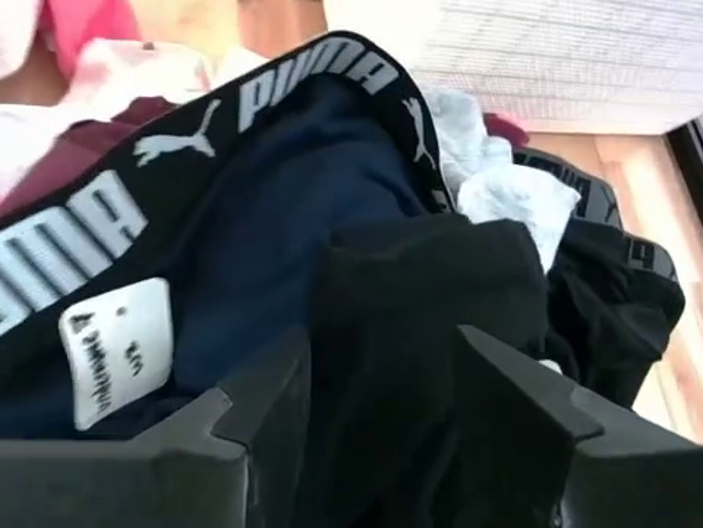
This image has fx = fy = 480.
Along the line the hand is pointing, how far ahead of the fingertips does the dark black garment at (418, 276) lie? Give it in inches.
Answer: 1.4 in
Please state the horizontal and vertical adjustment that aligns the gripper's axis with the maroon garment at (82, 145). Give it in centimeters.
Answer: left by 10.5 cm, then up by 3.6 cm
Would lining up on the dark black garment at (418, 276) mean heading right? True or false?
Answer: true
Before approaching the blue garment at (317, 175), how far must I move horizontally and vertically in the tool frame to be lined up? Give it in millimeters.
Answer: left by 17 mm, then up by 25 mm
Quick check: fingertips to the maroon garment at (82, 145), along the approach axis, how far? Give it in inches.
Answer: 3.3 in
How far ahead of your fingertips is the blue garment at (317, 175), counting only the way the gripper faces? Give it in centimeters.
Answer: 8.0 cm
